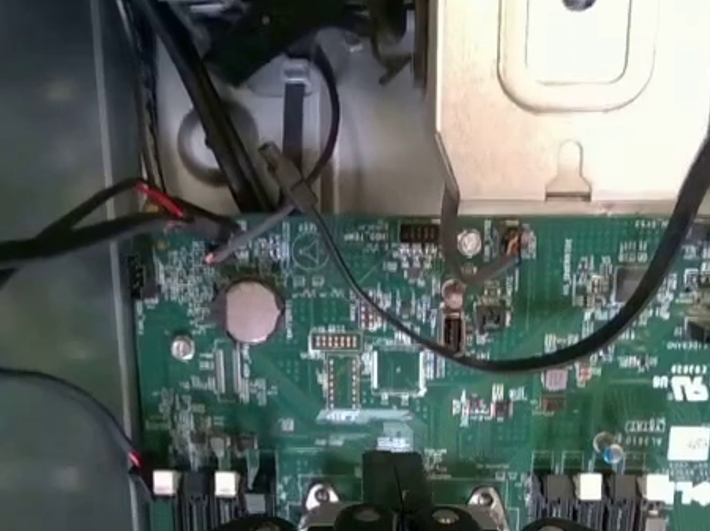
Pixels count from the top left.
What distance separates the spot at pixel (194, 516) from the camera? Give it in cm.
21.6 centimeters

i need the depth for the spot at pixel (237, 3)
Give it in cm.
18.0 centimeters

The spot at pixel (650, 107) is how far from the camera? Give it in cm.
11.1 centimeters

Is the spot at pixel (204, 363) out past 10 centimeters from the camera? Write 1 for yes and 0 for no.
1

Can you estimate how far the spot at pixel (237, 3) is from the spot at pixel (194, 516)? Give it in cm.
17.0 centimeters

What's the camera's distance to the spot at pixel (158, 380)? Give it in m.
0.211 meters

